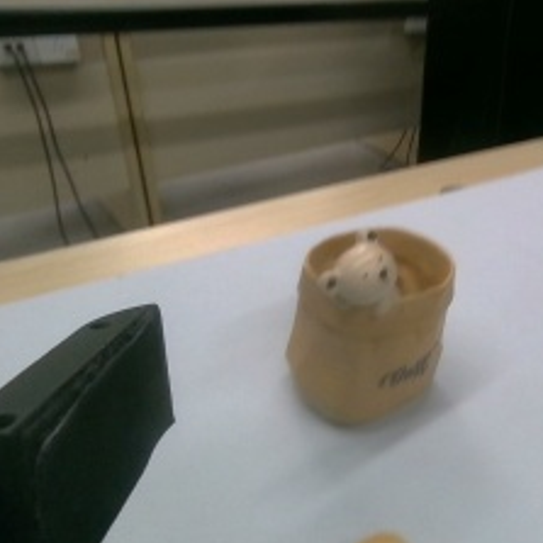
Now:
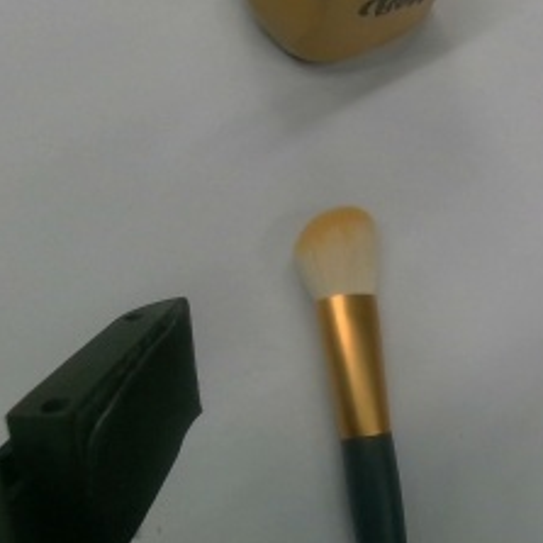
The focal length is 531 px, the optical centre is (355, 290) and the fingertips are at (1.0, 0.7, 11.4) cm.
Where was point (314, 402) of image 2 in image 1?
out of view
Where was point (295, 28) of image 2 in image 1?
[332, 401]
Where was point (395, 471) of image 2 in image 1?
out of view
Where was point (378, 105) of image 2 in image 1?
[402, 452]
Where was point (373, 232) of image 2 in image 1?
out of view
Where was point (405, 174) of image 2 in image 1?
[432, 503]
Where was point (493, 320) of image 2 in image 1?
out of view
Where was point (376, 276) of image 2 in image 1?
out of view
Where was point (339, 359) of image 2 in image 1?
out of view
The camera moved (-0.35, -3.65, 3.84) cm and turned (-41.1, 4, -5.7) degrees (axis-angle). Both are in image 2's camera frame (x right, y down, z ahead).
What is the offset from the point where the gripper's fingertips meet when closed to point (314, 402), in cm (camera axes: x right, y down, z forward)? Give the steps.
Match in image 1: out of view, so can't triangulate
Estimated depth ≈ 18.1 cm
Right of the camera = (x − centre x) × depth / focal length = (314 − 355) × 18.1 / 531 = -1.4 cm
Down from the camera = (y − centre y) × depth / focal length = (402 − 290) × 18.1 / 531 = 3.8 cm
From the fingertips = (right, down, depth) − fingertips = (-1.4, 3.8, 18.1) − (1.0, 0.7, 11.4) = (-2.4, 3.1, 6.7) cm
Between the fingers? no
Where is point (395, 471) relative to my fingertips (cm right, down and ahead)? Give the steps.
Match in image 1: out of view, so can't triangulate
Estimated depth ≈ 17.0 cm
Right of the camera = (x − centre x) × depth / focal length = (395 − 355) × 17.0 / 531 = 1.3 cm
Down from the camera = (y − centre y) × depth / focal length = (471 − 290) × 17.0 / 531 = 5.8 cm
From the fingertips = (right, down, depth) − fingertips = (1.3, 5.8, 17.0) − (1.0, 0.7, 11.4) = (0.3, 5.1, 5.6) cm
Between the fingers? no
